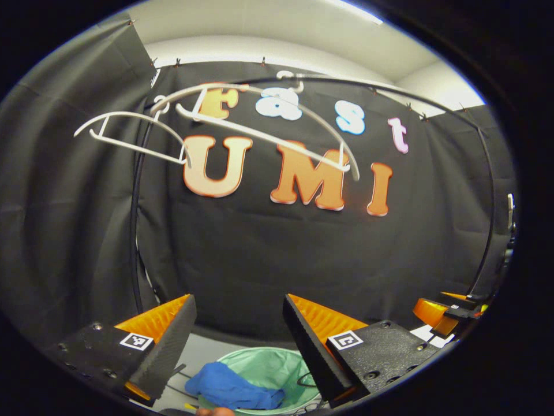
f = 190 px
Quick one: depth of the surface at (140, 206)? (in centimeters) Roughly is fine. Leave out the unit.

71

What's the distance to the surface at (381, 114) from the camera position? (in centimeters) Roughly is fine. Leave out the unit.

81

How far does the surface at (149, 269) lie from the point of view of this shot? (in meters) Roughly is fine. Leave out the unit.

0.74

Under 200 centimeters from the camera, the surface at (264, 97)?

Yes.

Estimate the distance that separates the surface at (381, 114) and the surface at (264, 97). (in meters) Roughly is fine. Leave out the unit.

0.68

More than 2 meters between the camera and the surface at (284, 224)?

No.

